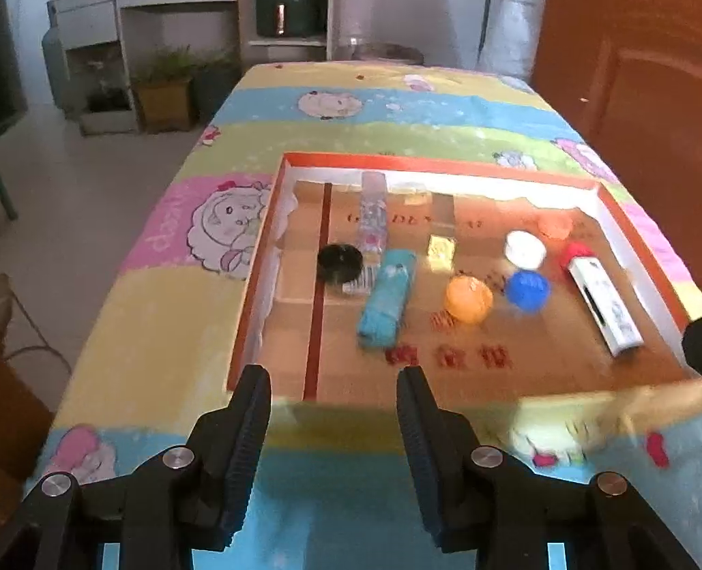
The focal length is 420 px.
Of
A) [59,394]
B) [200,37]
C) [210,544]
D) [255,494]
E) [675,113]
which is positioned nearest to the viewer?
[210,544]

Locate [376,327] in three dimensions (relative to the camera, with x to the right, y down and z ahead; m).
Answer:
(0.014, 0.024, 0.232)

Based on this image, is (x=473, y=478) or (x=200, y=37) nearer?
(x=473, y=478)

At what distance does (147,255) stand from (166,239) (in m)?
0.021

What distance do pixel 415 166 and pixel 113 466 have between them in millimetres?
312

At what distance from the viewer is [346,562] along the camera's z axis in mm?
160

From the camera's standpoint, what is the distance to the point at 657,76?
0.461 metres

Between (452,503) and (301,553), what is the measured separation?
0.126 metres

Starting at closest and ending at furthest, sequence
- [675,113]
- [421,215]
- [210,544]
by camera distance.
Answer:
1. [210,544]
2. [421,215]
3. [675,113]

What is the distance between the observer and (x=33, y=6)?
1.471 m

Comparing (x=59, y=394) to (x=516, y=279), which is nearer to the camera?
(x=516, y=279)

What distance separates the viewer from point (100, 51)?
135.5 cm

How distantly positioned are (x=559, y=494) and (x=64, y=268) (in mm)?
1287

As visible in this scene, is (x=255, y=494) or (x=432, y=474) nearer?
(x=432, y=474)

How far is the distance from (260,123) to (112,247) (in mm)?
874

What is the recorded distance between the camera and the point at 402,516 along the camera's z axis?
0.176 meters

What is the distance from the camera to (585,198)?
35.6 centimetres

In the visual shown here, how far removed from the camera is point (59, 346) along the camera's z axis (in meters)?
0.829

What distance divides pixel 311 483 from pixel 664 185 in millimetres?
657

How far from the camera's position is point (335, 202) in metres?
0.342

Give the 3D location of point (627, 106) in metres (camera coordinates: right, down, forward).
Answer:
(0.463, -0.290, 0.541)

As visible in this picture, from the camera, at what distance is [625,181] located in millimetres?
593

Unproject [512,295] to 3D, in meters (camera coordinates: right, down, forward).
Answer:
(0.110, 0.008, 0.272)
